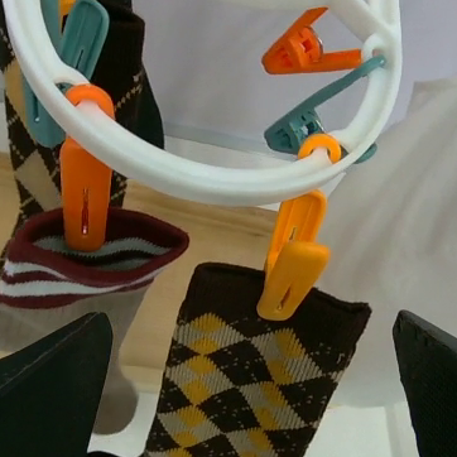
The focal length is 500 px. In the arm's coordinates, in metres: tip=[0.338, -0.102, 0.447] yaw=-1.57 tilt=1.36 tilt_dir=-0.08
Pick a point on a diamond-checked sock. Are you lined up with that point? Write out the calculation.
Diamond-checked sock: at (250, 383)
Spot straight below the gripper: (180, 387)
Offset right in the image ≈ 0.028 m
Offset up in the image ≈ 0.001 m
Image right, in the arm's axes = (cos(yaw), sin(yaw)) = (cos(-1.57), sin(-1.57)) = (0.001, -1.000)
Image up, in the arm's axes = (-sin(yaw), cos(yaw)) = (1.000, 0.001)
Move = offset right × image right + offset up × image up = 0.028 × (0.001, -1.000) + 0.001 × (1.000, 0.001) = (0.001, -0.028) m
New position = tip + move = (0.338, -0.102) + (0.001, -0.028) = (0.339, -0.130) m
Length of the move = √(0.001² + (-0.028)²) = 0.028 m
Lined up (within 0.02 m)? 0.028 ≥ 0.02, so no
